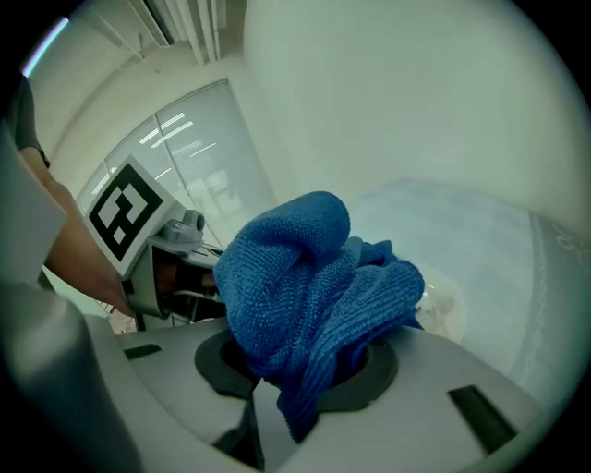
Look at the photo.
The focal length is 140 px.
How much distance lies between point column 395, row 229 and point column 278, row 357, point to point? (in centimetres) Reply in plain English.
Point column 278, row 357 lies at a distance from point column 395, row 229 of about 27.7 cm.
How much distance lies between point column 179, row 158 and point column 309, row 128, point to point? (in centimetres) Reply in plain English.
Point column 309, row 128 lies at a distance from point column 179, row 158 of about 172.4 cm.
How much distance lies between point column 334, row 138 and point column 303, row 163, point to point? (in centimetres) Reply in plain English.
Point column 303, row 163 lies at a distance from point column 334, row 138 of about 41.7 cm.
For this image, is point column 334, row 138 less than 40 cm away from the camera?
no
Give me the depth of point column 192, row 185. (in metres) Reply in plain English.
Relative to the camera, point column 192, row 185 sits at a depth of 1.538 m.
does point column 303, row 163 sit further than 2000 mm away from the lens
no
